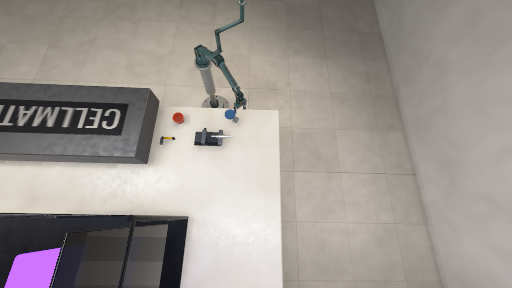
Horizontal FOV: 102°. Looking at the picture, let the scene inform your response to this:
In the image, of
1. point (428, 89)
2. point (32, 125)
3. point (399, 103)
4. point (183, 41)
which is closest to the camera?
point (32, 125)

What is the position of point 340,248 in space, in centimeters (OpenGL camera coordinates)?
(96.1, -118.8, -235.9)

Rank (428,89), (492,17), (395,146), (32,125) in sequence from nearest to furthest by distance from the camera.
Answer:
(32,125) < (492,17) < (428,89) < (395,146)

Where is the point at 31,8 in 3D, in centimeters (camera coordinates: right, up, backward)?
(-358.7, 216.5, -331.5)

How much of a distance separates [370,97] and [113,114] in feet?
10.45

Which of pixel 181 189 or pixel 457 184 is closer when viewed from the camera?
pixel 181 189

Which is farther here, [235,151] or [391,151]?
[391,151]

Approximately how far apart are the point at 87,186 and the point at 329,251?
96.70 inches

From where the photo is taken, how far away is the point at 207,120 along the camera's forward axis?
1936mm

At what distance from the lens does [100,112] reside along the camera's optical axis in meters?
1.66

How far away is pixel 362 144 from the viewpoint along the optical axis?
110.27 inches

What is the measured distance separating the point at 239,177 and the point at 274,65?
81.94 inches

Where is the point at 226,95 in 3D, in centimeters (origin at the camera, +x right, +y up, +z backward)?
(-42.0, 69.0, -295.3)

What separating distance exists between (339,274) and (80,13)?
5.24m

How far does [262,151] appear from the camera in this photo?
6.104 ft

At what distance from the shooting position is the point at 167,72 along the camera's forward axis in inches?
119.49

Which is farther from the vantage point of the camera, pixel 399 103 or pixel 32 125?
pixel 399 103

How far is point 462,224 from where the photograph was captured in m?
2.10

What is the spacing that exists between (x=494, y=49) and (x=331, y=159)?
1780 millimetres

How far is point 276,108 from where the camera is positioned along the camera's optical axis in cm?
292.2

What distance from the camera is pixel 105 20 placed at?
330.5 cm

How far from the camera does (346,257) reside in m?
2.33

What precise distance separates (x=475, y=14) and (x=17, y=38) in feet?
19.15
